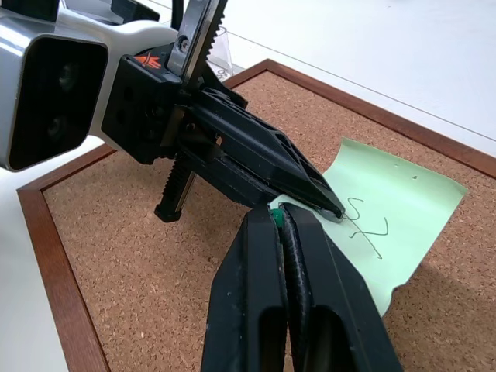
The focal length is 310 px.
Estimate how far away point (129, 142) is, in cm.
12.6
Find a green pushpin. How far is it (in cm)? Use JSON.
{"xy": [273, 213], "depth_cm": 9.4}
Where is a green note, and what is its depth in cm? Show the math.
Location: (395, 208)
Edge pixels: (332, 163), (426, 255)
Size in pixels = √((426 − 332)² + (255 − 163)²) = 132 px
Real size ≈ 5.3 cm
Distance from the camera = focal length × real size ÷ size in pixels = 310 × 5.3 ÷ 132 = 12.4 cm
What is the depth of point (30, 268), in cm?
21.2
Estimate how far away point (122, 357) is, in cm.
16.2
